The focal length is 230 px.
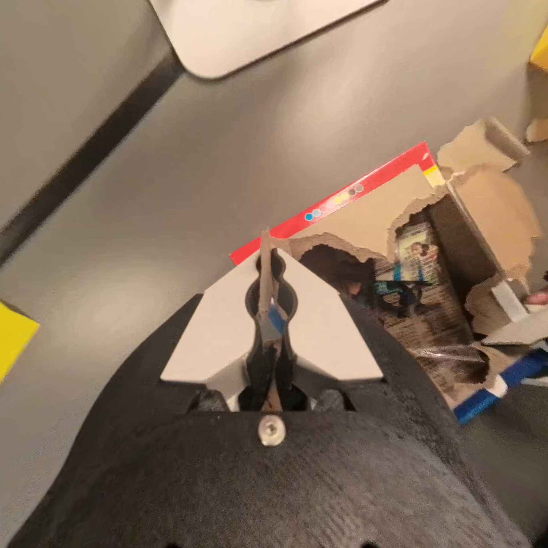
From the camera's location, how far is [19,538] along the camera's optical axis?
0.131 feet

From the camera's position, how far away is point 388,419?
0.06m

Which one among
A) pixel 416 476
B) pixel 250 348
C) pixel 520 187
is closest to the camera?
pixel 416 476

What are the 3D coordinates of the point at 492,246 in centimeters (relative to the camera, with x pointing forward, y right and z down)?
(18.9, 18.0, -2.3)

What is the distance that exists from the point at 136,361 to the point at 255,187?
0.19 m

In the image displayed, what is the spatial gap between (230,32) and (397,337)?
1.037 ft

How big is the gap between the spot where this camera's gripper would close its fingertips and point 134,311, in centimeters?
15.4

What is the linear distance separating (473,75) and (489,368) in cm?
27.4

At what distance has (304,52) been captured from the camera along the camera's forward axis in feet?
0.71

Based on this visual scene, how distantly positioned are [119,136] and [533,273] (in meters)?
0.42

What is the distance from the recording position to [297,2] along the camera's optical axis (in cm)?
21.1

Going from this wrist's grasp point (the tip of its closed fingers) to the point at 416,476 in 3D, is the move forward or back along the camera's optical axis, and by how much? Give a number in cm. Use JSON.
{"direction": "back", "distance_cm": 10.8}

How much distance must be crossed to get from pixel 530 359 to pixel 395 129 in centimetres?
23.4

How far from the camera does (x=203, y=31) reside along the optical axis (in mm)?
209

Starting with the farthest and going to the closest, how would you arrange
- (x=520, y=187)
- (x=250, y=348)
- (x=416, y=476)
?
(x=520, y=187)
(x=250, y=348)
(x=416, y=476)

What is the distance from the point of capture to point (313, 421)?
5.2cm

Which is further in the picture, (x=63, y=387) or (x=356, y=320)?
(x=63, y=387)

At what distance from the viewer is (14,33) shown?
20.6 centimetres

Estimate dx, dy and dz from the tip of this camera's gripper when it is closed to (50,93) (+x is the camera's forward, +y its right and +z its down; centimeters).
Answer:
(5.6, -20.3, -14.8)

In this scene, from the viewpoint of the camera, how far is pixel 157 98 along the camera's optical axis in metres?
0.21

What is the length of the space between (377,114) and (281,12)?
0.13 m

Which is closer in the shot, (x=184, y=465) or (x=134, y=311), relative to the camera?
(x=184, y=465)

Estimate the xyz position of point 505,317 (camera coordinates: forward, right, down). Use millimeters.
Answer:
(196, 197, 37)

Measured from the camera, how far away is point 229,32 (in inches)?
8.25

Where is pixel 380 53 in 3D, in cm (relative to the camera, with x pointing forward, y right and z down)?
(22.0, 10.1, -21.0)

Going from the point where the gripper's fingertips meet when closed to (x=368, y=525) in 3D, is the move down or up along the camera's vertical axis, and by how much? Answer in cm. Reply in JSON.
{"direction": "down", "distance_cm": 5.7}
